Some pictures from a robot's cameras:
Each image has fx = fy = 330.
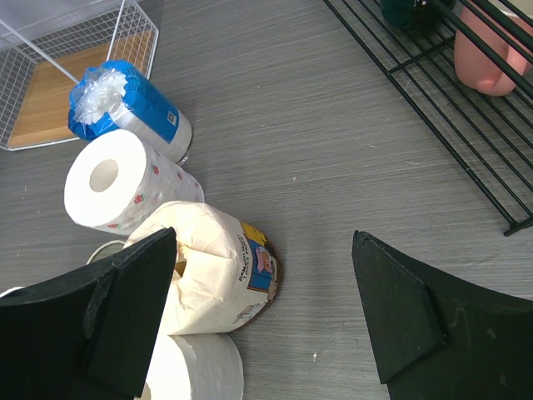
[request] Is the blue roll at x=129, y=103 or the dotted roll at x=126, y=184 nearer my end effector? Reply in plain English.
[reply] the dotted roll
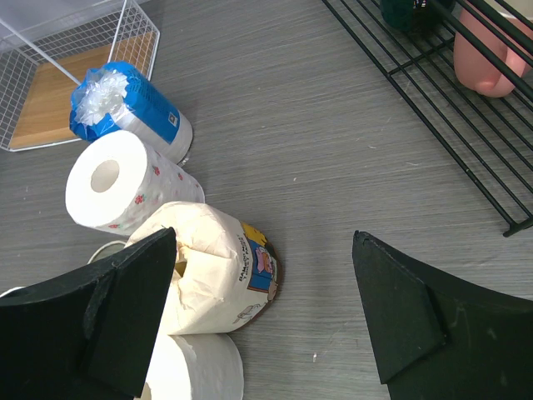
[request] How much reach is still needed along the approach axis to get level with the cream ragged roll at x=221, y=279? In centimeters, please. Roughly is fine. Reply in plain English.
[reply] Approximately 3 centimeters.
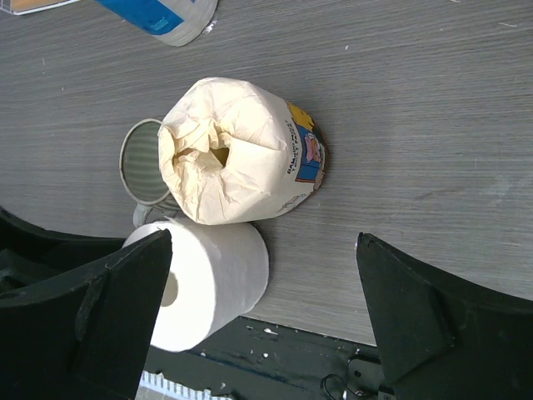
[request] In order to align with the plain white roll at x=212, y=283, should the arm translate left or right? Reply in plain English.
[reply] Left, I think.
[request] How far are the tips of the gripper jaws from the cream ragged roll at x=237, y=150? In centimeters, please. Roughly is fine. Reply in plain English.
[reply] Close to 10 centimeters.
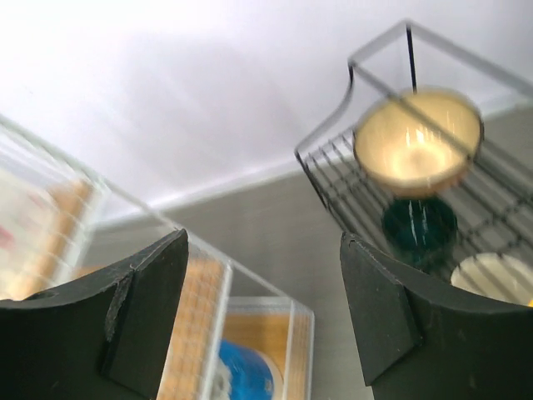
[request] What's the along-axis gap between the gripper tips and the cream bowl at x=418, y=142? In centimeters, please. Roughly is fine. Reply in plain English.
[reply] Approximately 22 centimeters.
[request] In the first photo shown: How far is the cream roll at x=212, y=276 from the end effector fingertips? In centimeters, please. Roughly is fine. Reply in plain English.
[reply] My estimate: 12 centimeters.
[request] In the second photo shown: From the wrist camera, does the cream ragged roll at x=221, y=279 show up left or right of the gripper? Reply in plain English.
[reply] Confirmed: left.
